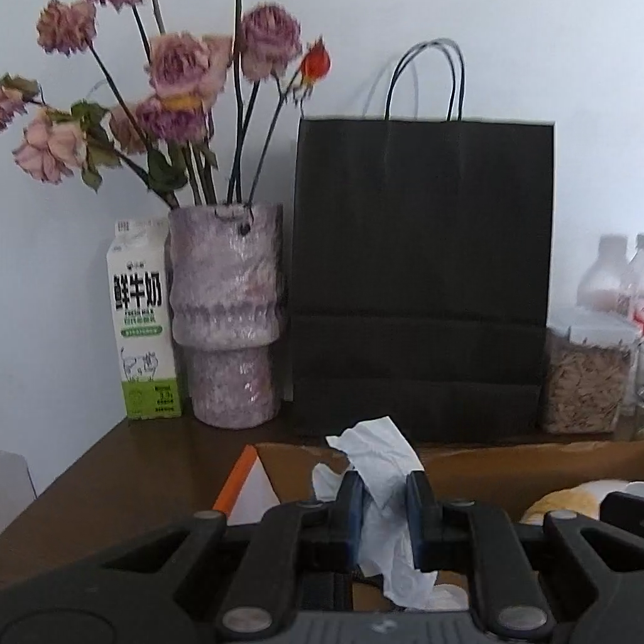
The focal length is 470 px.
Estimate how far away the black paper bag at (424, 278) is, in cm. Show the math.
True size ≈ 25.2 cm
Endpoints: (292, 272), (547, 285)
Size in the image = √((547 - 292)² + (285 - 272)²) = 255 px
Distance from the camera = focal length × true size / size in the image = 470 × 25.2 / 255 = 46.4 cm
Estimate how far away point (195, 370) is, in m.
0.498
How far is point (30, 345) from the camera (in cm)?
60.8
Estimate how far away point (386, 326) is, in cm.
46.6
